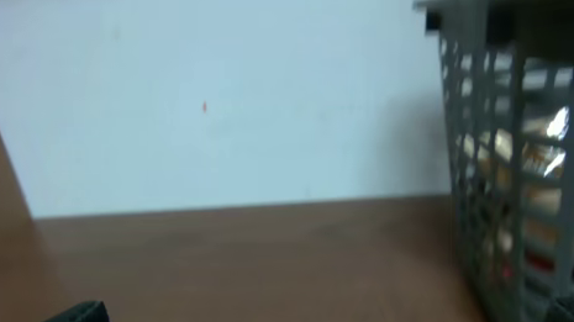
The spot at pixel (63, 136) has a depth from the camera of 26 in.
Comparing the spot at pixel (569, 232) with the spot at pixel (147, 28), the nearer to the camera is the spot at pixel (569, 232).
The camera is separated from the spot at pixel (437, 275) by 17 in.
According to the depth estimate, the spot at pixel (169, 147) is 26 in from the camera.
